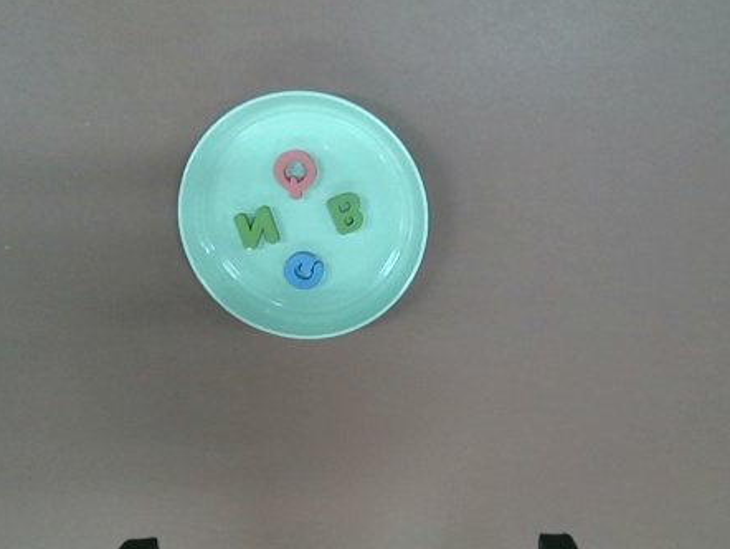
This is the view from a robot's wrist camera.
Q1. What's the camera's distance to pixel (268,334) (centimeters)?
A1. 56.7 centimeters

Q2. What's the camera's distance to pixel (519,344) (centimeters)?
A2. 55.8 centimeters

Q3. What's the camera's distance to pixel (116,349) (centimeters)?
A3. 57.7 centimeters

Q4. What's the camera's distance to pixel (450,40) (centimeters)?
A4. 49.5 centimeters

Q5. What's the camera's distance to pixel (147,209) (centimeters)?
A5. 54.1 centimeters

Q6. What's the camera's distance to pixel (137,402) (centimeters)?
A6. 59.1 centimeters

